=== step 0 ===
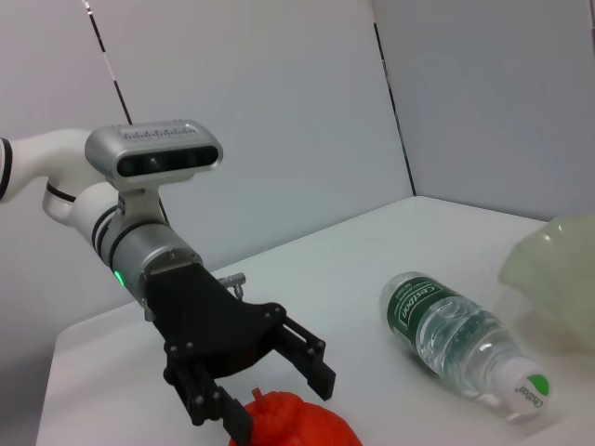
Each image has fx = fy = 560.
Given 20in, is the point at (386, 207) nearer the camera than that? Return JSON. {"answer": false}
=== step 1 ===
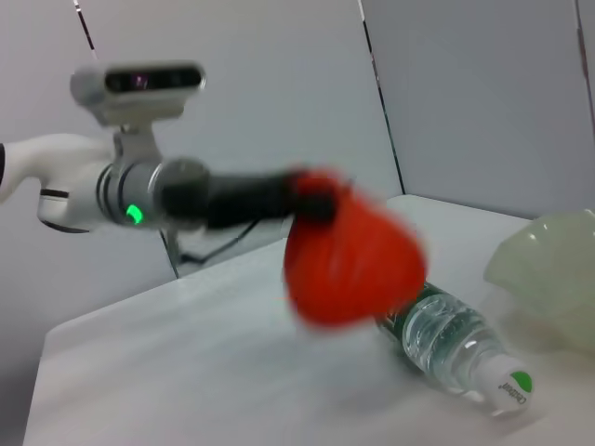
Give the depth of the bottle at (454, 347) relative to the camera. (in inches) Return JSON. {"answer_in": 15.3}
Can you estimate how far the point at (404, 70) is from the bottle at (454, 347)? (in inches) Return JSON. {"answer_in": 21.1}
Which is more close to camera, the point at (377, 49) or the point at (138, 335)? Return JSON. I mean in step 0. {"answer": "point at (138, 335)"}
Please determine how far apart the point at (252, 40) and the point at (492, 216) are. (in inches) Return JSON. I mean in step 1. {"answer_in": 16.5}
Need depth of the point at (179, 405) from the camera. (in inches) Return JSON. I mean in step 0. {"answer_in": 19.9}
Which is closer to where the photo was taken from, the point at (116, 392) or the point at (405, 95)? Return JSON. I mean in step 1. {"answer": "point at (116, 392)"}
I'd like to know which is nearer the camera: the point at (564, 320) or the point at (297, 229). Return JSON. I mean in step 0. {"answer": "point at (564, 320)"}
